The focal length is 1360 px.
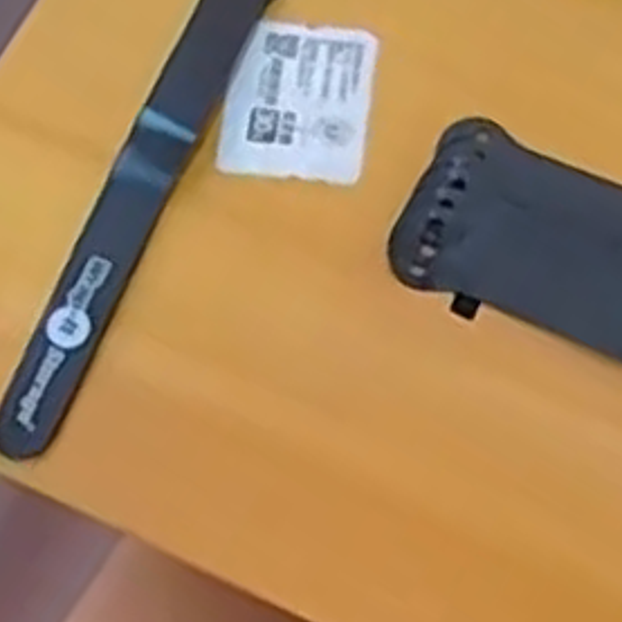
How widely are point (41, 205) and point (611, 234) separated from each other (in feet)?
0.618

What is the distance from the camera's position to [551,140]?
0.455 meters

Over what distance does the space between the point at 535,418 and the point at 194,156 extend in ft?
0.472

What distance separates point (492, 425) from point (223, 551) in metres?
0.094

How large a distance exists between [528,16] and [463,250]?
0.098 m

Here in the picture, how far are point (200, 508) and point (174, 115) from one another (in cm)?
12.9

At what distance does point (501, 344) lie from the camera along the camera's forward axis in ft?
1.448

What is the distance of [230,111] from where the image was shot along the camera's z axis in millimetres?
466

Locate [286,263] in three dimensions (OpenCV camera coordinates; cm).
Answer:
(-0.8, -1.6, 44.9)

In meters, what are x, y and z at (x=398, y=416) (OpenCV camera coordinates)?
(0.028, 0.034, 0.441)

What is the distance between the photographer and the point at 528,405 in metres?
0.439

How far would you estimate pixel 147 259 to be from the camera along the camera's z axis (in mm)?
451

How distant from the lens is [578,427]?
437mm

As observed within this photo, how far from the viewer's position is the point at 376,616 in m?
0.438

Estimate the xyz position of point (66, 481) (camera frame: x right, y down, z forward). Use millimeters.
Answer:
(-76, 53, 436)

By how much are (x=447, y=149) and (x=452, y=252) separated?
0.036m

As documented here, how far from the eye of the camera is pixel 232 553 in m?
0.438

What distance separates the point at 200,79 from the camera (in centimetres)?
46.6

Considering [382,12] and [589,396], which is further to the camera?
[382,12]
